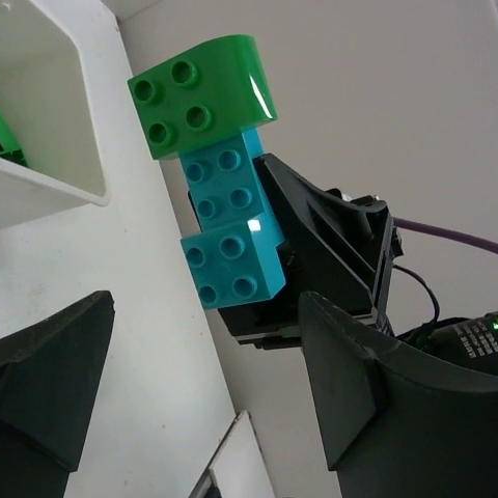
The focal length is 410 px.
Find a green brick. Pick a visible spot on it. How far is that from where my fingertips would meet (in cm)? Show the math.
Where the fingertips would meet: pixel (210, 299), depth ≈ 14.9 cm
Green brick: pixel (204, 95), depth ≈ 14.4 cm
Forward = object depth − fingertip depth = 14.4 − 14.9 = -0.5 cm
Right of the fingertips ≈ -0.2 cm
Down from the fingertips ≈ -7.3 cm
Distance = √(forward² + right² + down²) = √((-0.5)² + (-0.2)² + (-7.3)²) = 7.3 cm
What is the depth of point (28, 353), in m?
0.086
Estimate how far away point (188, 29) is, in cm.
69.5
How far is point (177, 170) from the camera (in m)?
0.696
